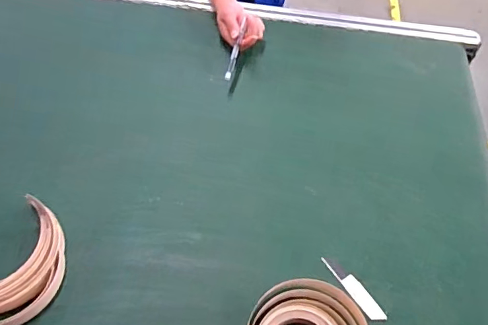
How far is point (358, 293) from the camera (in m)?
0.575
